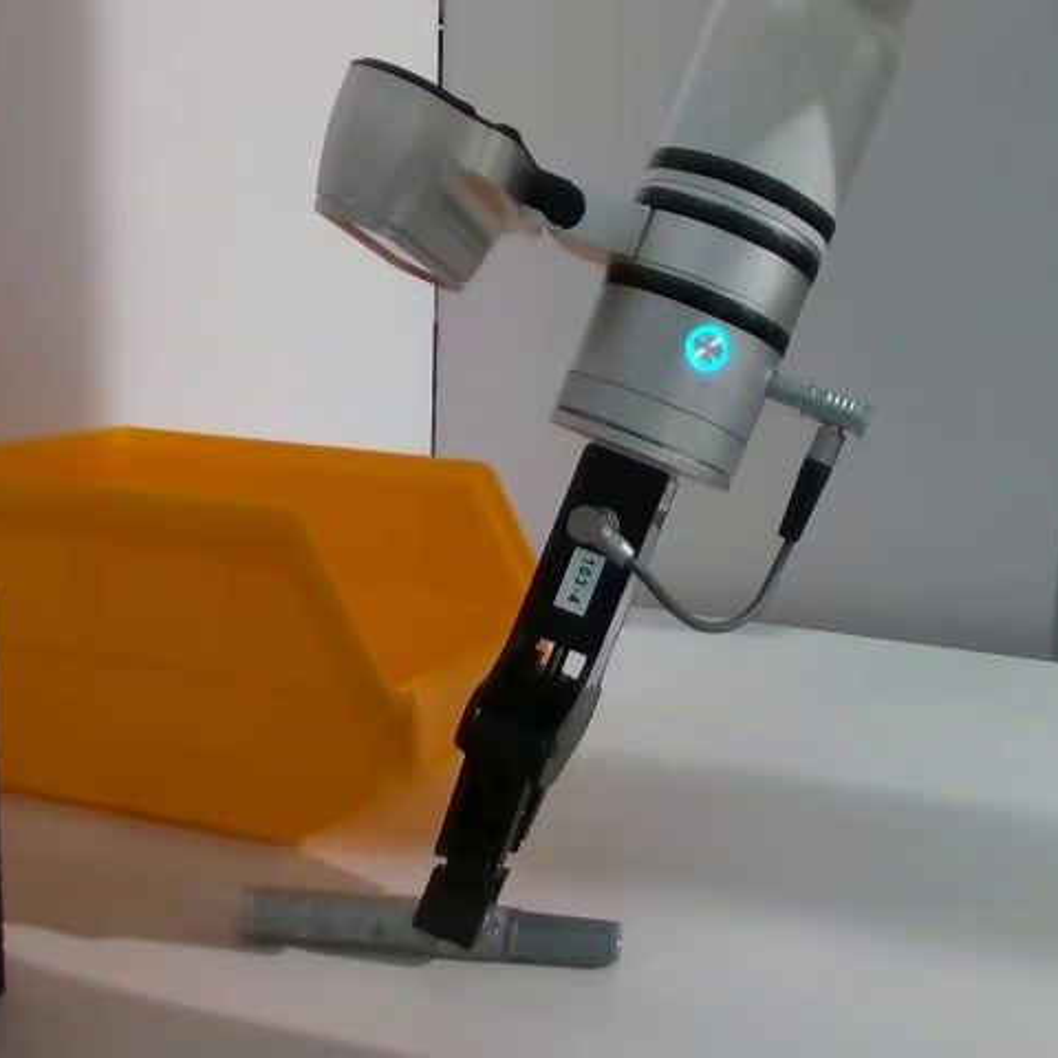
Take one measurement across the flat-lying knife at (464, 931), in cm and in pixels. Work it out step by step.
Physical size: about 11.3 cm
Edges: (239, 915), (619, 942)
Apparent size = sqrt((619 - 239)^2 + (942 - 915)^2) = 381 px
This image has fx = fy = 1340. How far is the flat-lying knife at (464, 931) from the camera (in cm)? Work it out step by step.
Depth = focal length * physical size / apparent size = 1340 * 11.3 / 381 = 39.7 cm
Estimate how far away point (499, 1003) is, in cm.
36.8
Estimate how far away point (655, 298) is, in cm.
34.4
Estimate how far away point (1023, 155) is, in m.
0.762
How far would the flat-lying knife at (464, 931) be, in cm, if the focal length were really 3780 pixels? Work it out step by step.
Depth = focal length * physical size / apparent size = 3780 * 11.3 / 381 = 112.1 cm
